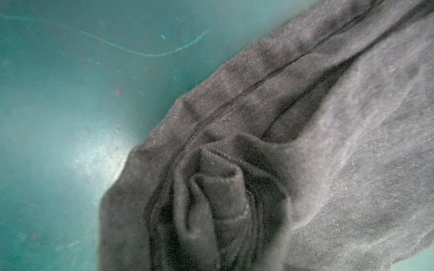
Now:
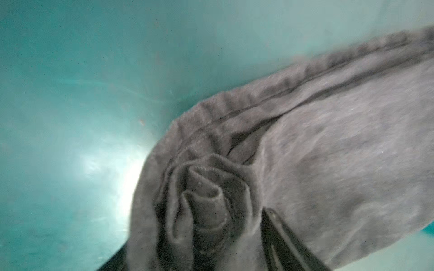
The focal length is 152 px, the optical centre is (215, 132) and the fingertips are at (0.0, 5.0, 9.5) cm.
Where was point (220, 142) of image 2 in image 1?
[260, 114]
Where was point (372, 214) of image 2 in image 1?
out of view
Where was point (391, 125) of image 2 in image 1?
out of view
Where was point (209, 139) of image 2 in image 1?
[241, 112]
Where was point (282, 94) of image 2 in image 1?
[348, 27]
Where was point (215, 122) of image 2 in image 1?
[249, 90]
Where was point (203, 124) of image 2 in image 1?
[229, 96]
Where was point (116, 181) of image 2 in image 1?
[86, 188]
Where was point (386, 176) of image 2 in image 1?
out of view
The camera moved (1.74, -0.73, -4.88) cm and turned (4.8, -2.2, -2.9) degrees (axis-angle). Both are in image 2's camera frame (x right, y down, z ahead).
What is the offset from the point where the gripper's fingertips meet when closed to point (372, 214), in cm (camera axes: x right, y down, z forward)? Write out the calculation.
In image 1: out of view, so can't triangulate
Depth ~ 16.4 cm
Right of the camera ~ 17.0 cm
Down from the camera ~ 8.3 cm
Offset = (right, down, depth) - fingertips = (17.0, 8.3, 16.4) - (0.0, 5.0, 9.5) = (17.0, 3.3, 6.9) cm
Is that point where the fingertips would close? no
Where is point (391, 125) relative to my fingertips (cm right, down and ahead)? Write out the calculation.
In image 1: out of view, so can't triangulate
Depth ~ 14.5 cm
Right of the camera = (x - centre x) * depth / focal length = (391 - 215) * 14.5 / 152 = 16.8 cm
Down from the camera = (y - centre y) * depth / focal length = (125 - 132) * 14.5 / 152 = -0.7 cm
Offset = (right, down, depth) - fingertips = (16.8, -0.7, 14.5) - (0.0, 5.0, 9.5) = (16.8, -5.7, 5.0) cm
Is that point where the fingertips would close? no
